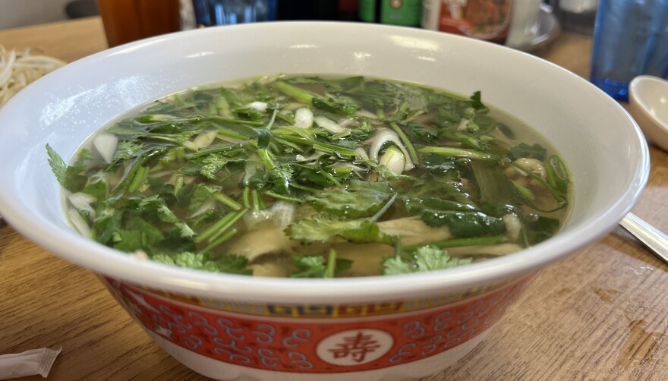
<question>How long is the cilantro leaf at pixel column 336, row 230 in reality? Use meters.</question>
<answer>I'd say 0.031 meters.</answer>
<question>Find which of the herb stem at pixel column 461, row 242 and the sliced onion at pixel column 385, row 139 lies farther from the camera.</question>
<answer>Farther: the sliced onion</answer>
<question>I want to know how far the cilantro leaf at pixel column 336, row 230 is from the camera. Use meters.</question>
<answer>Its depth is about 0.223 meters.</answer>
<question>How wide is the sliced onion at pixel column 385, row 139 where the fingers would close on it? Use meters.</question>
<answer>Around 0.013 meters, I'd say.</answer>
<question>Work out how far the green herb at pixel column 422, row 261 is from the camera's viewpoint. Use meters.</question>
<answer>That's 0.211 meters.</answer>
